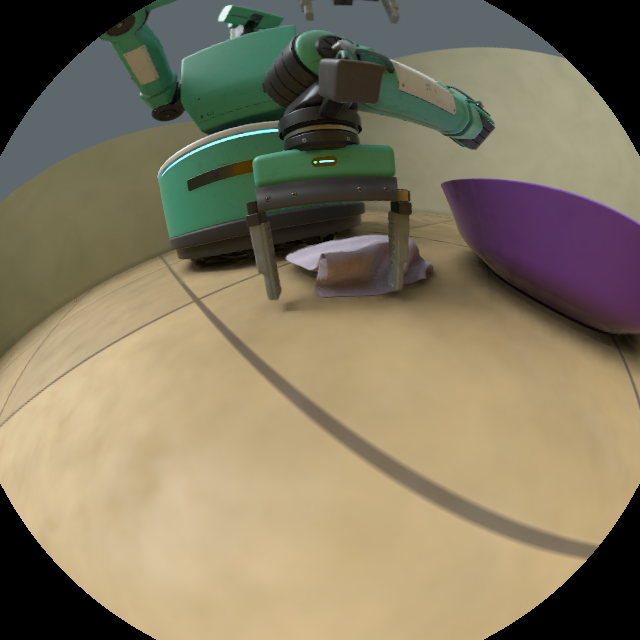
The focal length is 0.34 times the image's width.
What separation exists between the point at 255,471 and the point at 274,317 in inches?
5.72

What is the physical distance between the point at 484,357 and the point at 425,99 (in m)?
0.27

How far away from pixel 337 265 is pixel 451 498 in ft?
0.67

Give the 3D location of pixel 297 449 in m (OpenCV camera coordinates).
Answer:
(-0.011, 0.062, 0.091)

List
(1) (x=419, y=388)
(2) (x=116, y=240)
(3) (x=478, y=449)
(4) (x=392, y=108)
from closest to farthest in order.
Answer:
(3) (x=478, y=449)
(1) (x=419, y=388)
(4) (x=392, y=108)
(2) (x=116, y=240)

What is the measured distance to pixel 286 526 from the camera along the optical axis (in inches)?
2.28

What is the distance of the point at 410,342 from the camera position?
0.498ft

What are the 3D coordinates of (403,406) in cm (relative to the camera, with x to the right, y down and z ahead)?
(4.6, 4.7, 10.6)

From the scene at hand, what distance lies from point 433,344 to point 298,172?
16.4 centimetres

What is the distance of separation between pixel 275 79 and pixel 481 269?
1.214 ft

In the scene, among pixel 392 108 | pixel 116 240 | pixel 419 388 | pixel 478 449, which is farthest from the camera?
pixel 116 240

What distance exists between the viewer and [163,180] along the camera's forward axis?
0.31m

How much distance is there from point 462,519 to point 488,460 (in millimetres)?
33

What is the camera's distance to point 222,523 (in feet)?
0.18

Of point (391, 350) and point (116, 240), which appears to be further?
point (116, 240)

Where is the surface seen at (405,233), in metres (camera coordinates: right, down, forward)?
(0.075, -0.076, 0.169)

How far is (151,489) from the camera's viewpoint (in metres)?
0.06

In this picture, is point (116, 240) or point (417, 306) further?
point (116, 240)

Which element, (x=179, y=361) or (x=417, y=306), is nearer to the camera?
(x=179, y=361)

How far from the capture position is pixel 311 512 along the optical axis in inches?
2.50

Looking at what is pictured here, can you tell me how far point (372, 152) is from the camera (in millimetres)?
125

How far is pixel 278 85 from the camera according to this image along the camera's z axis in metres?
0.10

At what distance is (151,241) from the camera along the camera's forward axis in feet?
3.32
